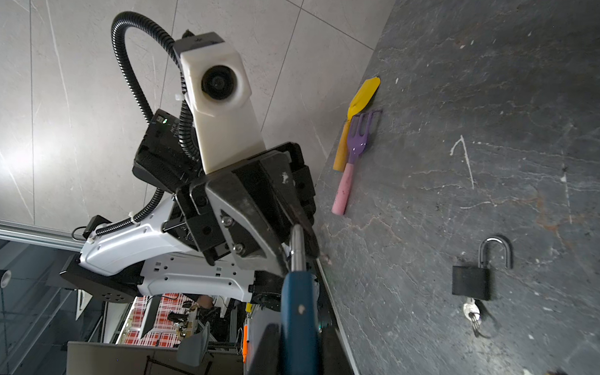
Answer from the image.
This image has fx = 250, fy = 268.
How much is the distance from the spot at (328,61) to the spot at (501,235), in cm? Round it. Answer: 55 cm
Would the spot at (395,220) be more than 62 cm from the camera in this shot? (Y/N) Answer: N
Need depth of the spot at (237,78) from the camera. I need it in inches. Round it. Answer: 6 in
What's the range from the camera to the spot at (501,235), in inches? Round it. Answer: 10 in
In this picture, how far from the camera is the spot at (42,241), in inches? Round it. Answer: 27 in
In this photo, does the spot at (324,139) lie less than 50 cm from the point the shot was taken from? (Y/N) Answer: N
